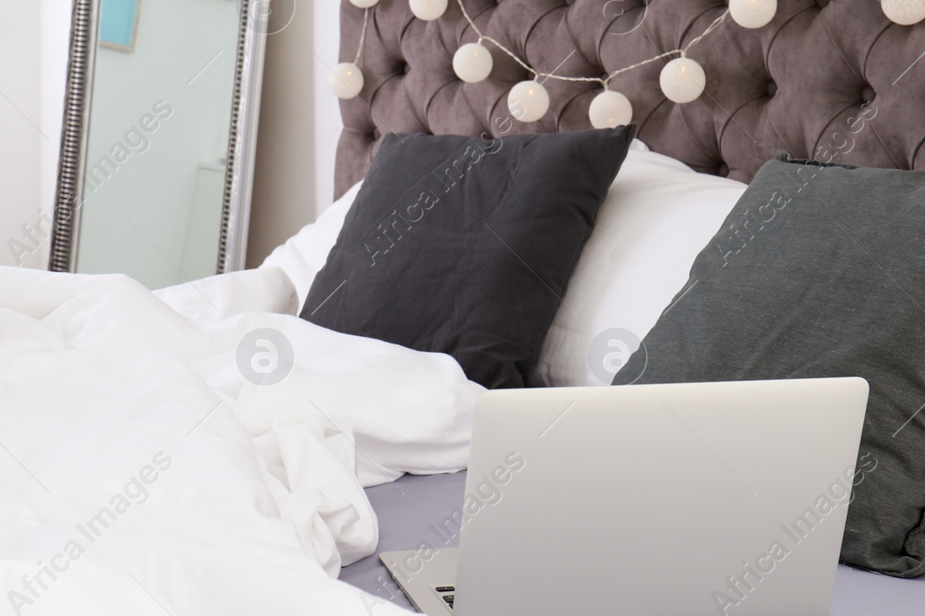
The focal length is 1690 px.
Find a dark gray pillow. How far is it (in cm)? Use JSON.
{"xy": [880, 314], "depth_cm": 137.0}
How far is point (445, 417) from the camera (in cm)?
154.6
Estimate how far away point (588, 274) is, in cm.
175.1
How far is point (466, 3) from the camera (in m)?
2.122
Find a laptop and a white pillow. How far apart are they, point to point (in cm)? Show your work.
Laptop: at (642, 513), depth ≈ 119.3 cm
White pillow: at (632, 265), depth ≈ 170.8 cm
Gap in the image plane ≈ 15.8 cm
Depth gap = 170.8 − 119.3 = 51.5 cm
Distance = √(gap in the image plane² + depth gap²) = √(15.8² + 51.5²) = 53.9 cm
